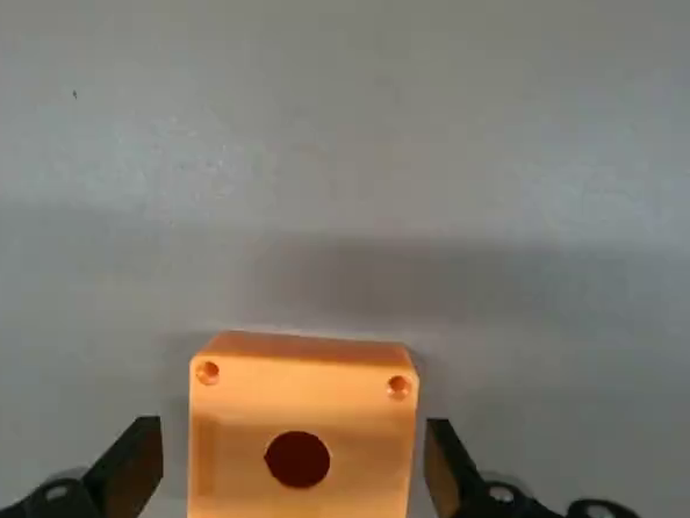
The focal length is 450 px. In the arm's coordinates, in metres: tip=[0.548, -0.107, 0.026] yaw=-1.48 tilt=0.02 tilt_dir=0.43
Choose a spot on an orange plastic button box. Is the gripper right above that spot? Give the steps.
Orange plastic button box: pixel (301, 436)
Spot straight below the gripper: (296, 425)
Gap right in the picture ≈ 0.002 m
Gap up in the picture ≈ -0.003 m
Picture right, in the arm's axes = (cos(yaw), sin(yaw)) = (cos(-1.48), sin(-1.48)) = (0.091, -0.996)
Picture up, in the arm's axes = (-sin(yaw), cos(yaw)) = (0.996, 0.091)
Move = gap right × picture right + gap up × picture up = 0.002 × (0.091, -0.996) + (-0.003) × (0.996, 0.091) = (-0.003, -0.002) m
New position = tip + move = (0.548, -0.107) + (-0.003, -0.002) = (0.545, -0.109) m
Distance to move = √((-0.003)² + (-0.002)²) = 0.004 m
Lined up (within 0.02 m)? 0.004 < 0.02, so yes
